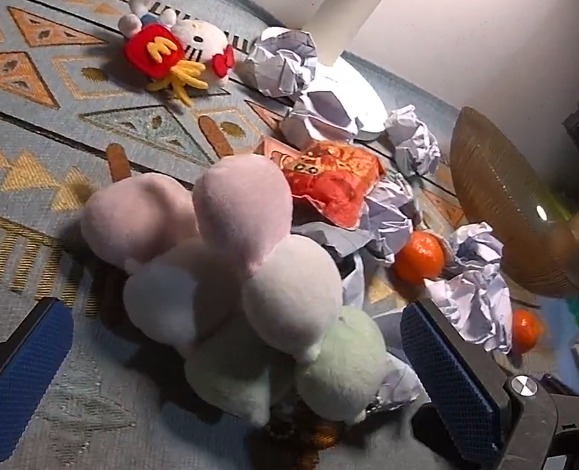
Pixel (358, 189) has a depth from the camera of 8.0 in.
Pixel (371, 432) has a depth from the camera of 7.4 in.
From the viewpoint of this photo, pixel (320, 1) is 15.8 in away.
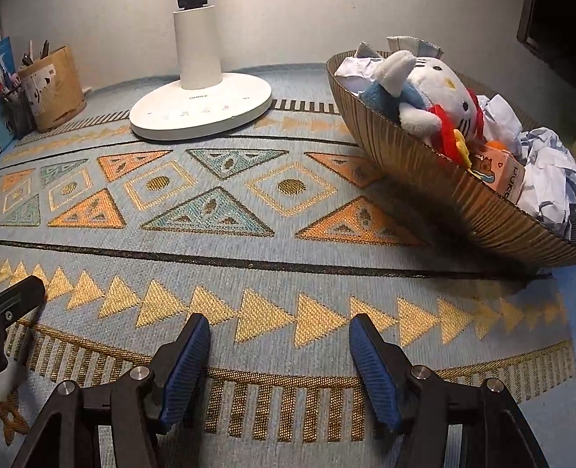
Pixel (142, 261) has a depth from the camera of 5.6 in.
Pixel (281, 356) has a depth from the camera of 4.5 in.
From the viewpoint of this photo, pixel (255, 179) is 7.4 in away.
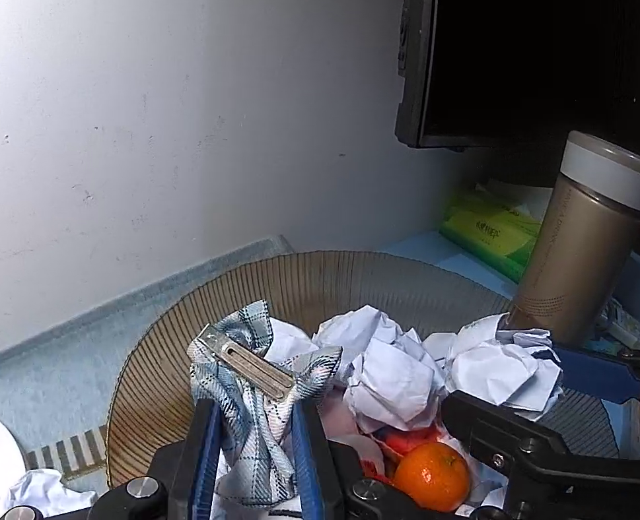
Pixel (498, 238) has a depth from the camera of 17.4 in.
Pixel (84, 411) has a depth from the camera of 8.6 in.
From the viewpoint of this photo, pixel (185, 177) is 10.6 in away.
